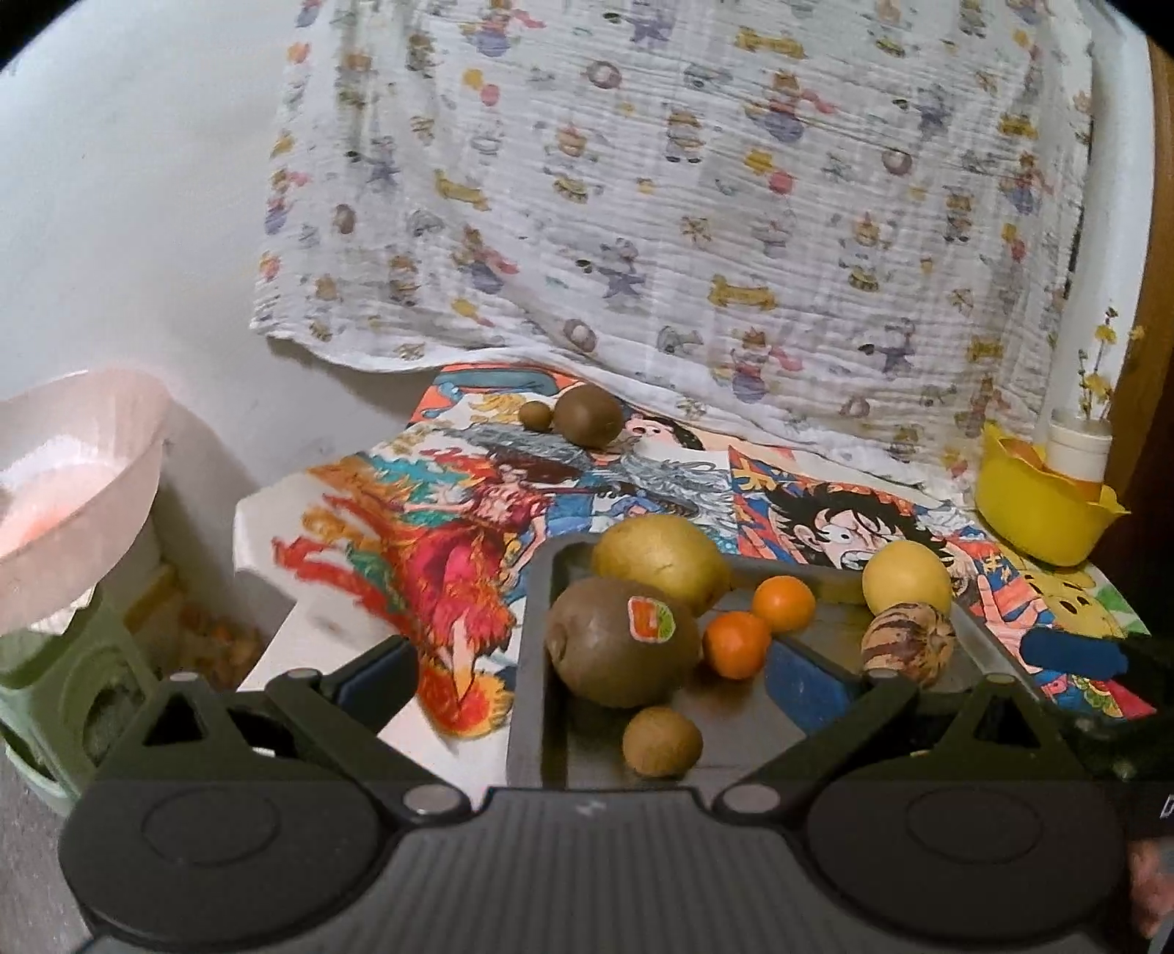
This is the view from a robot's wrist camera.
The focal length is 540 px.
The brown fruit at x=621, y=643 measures 64 millimetres across.
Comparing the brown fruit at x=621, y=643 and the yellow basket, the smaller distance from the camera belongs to the brown fruit.
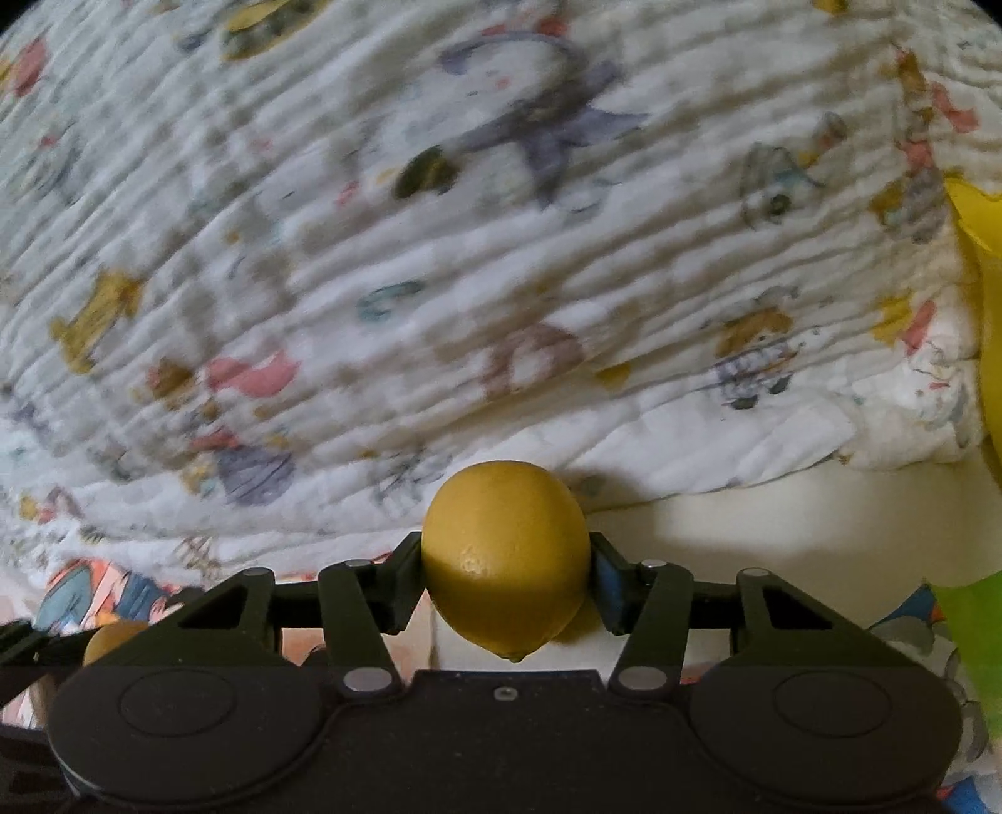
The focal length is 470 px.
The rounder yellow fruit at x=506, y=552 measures 49 millimetres across.
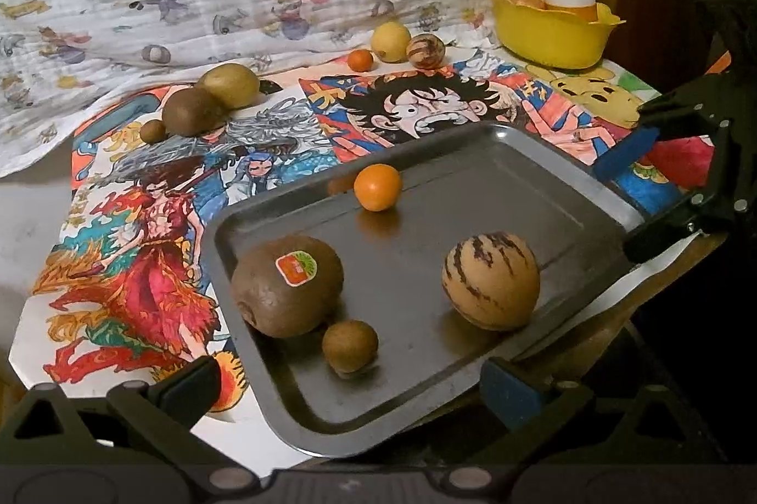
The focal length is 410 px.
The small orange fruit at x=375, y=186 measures 35 millimetres across.
